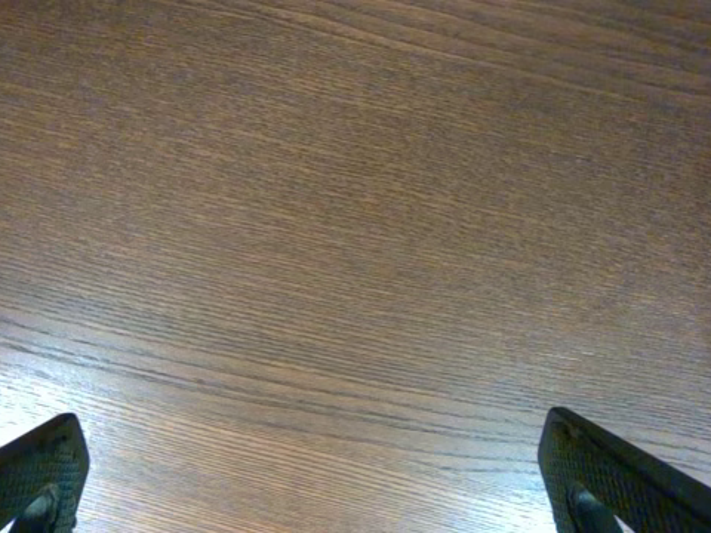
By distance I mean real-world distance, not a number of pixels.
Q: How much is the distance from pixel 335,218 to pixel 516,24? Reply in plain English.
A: Between pixel 335,218 and pixel 516,24, the distance is 102 mm.
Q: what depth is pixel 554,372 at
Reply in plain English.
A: The camera depth at pixel 554,372 is 212 mm.
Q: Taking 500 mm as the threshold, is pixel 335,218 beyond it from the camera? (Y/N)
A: N
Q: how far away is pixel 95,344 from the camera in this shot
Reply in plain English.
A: Pixel 95,344 is at a depth of 213 mm.
